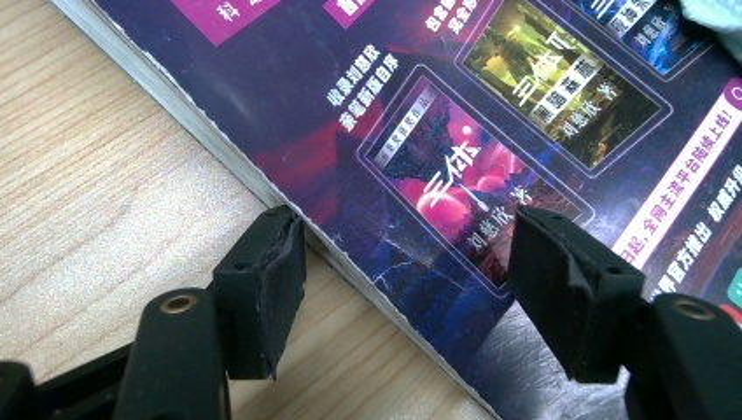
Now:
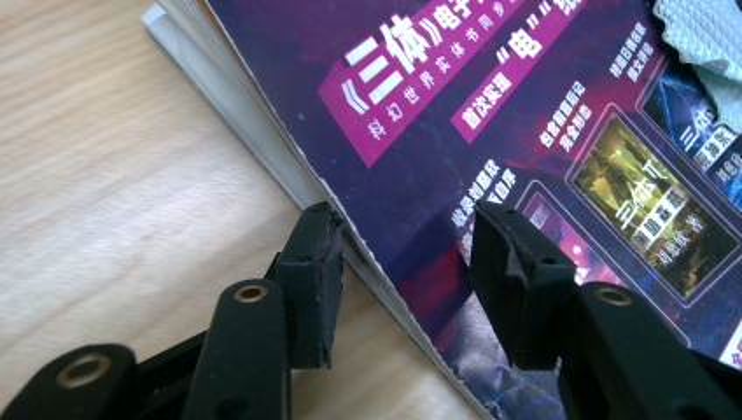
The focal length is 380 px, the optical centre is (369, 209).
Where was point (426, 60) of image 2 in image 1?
out of view
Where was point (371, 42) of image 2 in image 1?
out of view
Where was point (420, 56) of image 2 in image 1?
out of view
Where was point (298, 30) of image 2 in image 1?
out of view
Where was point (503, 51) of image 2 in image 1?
out of view
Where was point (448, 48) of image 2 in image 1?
out of view
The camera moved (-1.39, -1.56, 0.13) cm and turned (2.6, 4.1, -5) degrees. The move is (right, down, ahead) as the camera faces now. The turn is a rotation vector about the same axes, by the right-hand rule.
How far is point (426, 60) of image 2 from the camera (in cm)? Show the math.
Same point in image 1: out of view, so can't triangulate
Depth: about 11.0 cm
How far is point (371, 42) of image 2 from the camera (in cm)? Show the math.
Same point in image 1: out of view, so can't triangulate
Depth: about 10.5 cm
